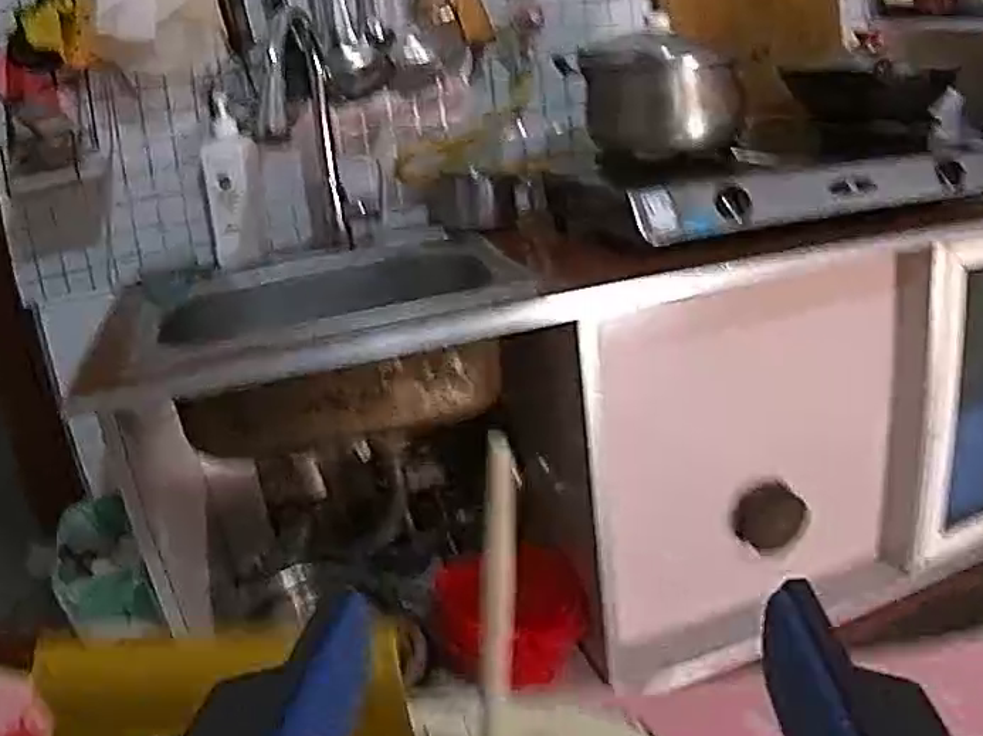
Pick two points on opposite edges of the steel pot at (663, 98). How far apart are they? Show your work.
True span ≈ 22.9 cm
Edge pixels: (586, 99), (738, 73)
Apparent span = sqrt((738 - 586)^2 + (99 - 73)^2) = 154 px
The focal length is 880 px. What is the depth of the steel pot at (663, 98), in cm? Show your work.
Distance from the camera = focal length * true span / apparent span = 880 * 22.9 / 154 = 130.9 cm
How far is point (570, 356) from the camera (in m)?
1.09
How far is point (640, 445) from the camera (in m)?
1.20
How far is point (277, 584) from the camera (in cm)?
123.7
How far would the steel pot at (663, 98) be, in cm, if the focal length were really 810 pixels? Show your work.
Distance from the camera = focal length * true span / apparent span = 810 * 22.9 / 154 = 120.4 cm
